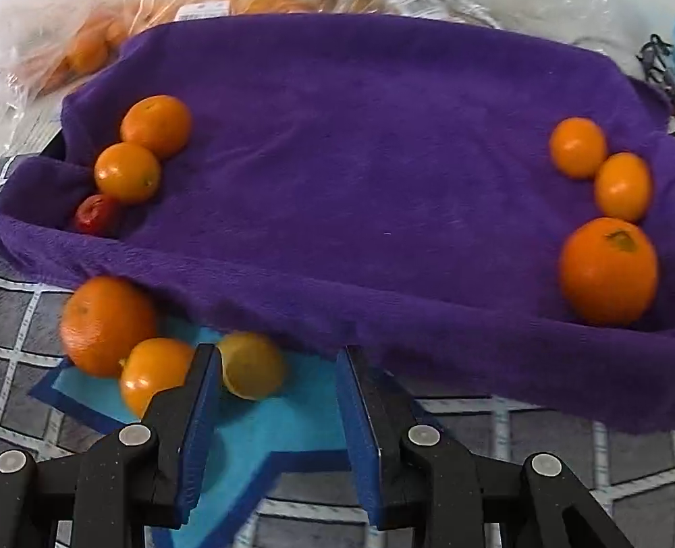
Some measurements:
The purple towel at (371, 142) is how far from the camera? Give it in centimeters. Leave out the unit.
20.6
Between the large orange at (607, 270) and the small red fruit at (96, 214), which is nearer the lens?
large orange
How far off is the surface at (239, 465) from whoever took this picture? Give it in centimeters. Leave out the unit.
13.0
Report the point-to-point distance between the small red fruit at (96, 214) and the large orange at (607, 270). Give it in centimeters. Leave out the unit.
21.3
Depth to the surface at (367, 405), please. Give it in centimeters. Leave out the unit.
8.9
